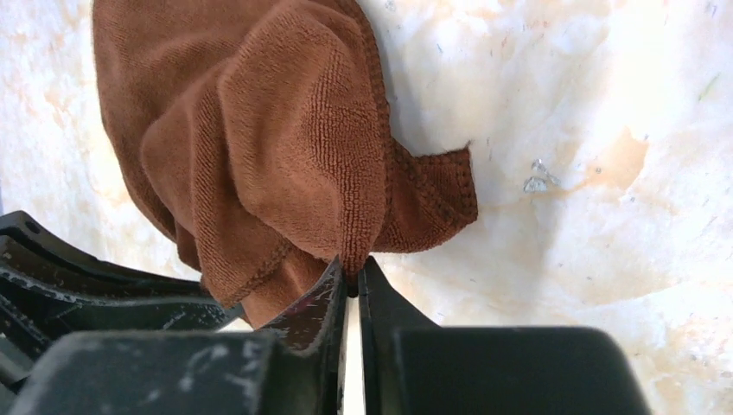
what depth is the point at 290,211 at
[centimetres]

Approximately 16.1 cm.

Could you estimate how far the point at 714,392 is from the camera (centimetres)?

Somewhere near 11.7 cm.

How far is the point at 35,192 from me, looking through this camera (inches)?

The depth is 16.9 in.

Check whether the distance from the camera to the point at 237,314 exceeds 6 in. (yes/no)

yes

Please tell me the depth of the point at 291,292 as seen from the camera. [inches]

The point at 291,292 sits about 7.3 in away.

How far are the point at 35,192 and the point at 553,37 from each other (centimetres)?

They're about 54.1 cm apart.

